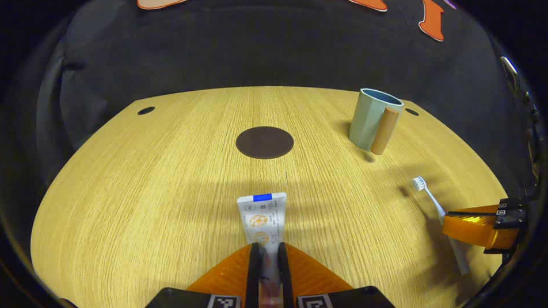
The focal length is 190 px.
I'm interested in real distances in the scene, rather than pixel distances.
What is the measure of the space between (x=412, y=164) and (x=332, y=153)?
16.5 centimetres

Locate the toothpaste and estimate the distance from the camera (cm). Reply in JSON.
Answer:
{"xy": [263, 220], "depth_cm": 12.6}

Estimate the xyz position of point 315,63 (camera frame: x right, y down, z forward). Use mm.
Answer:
(150, -371, 577)

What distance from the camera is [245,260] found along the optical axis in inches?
4.11

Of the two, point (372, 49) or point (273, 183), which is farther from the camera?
point (372, 49)

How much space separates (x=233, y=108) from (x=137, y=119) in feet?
0.921

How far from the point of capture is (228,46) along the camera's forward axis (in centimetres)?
49.0

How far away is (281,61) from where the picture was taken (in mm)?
563

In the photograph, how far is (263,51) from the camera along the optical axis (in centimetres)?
52.5

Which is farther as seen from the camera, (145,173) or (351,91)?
(351,91)

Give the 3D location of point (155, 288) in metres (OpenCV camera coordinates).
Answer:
(-0.114, 0.143, 0.101)

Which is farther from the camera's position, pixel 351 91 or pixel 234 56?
pixel 351 91

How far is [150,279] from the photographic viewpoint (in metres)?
0.107

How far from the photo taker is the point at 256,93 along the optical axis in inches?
21.02

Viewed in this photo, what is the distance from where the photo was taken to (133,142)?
1.002 feet

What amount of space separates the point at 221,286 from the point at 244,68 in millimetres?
651

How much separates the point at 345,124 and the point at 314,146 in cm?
13.1

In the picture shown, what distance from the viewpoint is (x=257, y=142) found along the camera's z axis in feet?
0.994
